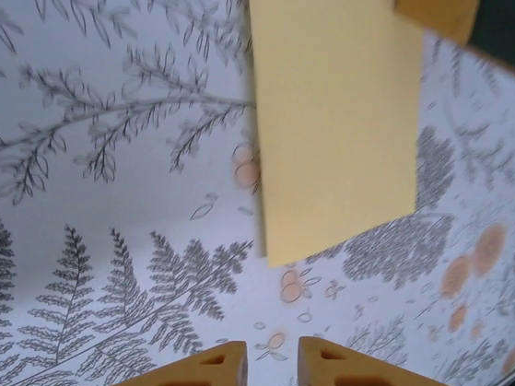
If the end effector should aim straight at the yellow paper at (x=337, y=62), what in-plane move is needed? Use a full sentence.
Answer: Pointing the fingers straight at the yellow paper at (x=337, y=62) calls for a shift of 2.6 centimetres right and 6.7 centimetres up.
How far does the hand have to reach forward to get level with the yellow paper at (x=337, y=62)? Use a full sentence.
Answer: Counting only the direction the gripper points, the yellow paper at (x=337, y=62) is ahead of the jaw tips by 9.0 centimetres.
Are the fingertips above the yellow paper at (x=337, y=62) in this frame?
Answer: No.
